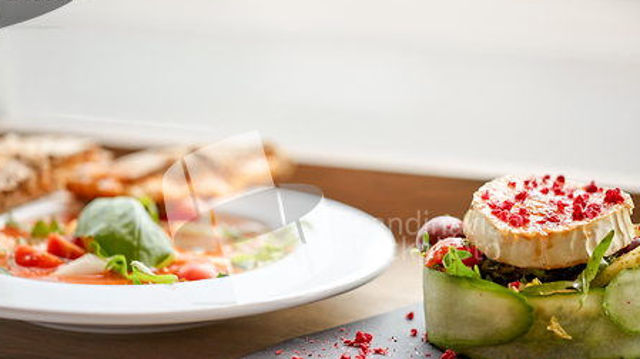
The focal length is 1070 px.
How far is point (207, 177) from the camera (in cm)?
65.1
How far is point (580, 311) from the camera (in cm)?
40.3
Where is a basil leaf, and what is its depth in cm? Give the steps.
Position in the image: (126, 230)
Edges: (83, 210), (173, 254)
Span in the image = sqrt((173 - 83)**2 + (254 - 210)**2) = 100 px
Real span ~ 5.1 cm
Distance from the camera = focal length * real span / span in the image = 1070 * 5.1 / 100 = 54.6 cm
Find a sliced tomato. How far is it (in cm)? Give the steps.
Position in the image: (34, 258)
Edges: (14, 252), (63, 262)
Span in the image = sqrt((63 - 14)**2 + (262 - 252)**2) = 50 px
Real span ~ 2.4 cm
Distance from the camera = focal length * real span / span in the image = 1070 * 2.4 / 50 = 51.4 cm
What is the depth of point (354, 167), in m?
0.655
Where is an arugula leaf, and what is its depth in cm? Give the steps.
Position in the image: (593, 267)
Edges: (579, 307), (610, 231)
Span in the image = sqrt((610 - 579)**2 + (307 - 231)**2) = 82 px
Real span ~ 3.1 cm
Distance from the camera = focal length * real span / span in the image = 1070 * 3.1 / 82 = 40.5 cm
